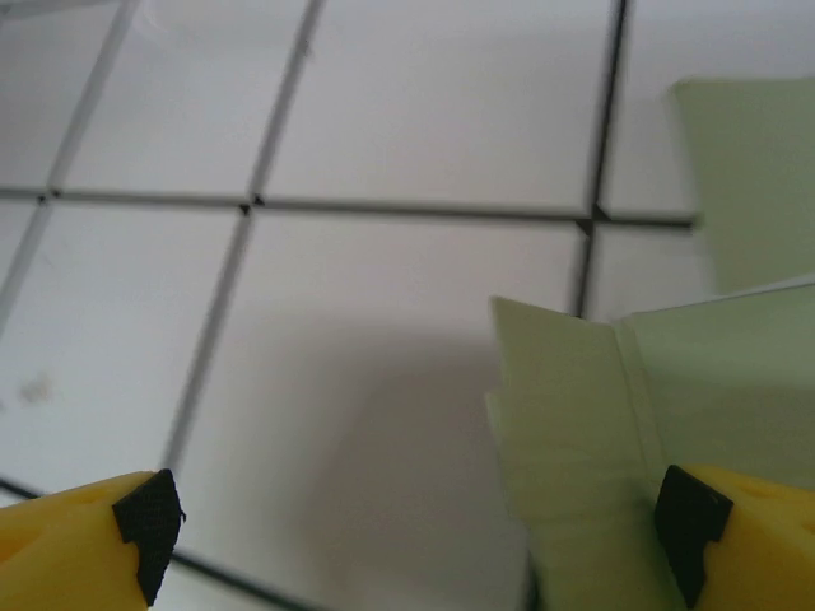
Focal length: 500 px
- fingers to the flat pale green paper box near [573, 420] forward along the approach axis: 13 mm
- L/R of the flat pale green paper box near [573, 420] w.r.t. gripper: Right
- wrist image vertical delta from the tool axis to the flat pale green paper box near [573, 420]: Up 7 mm
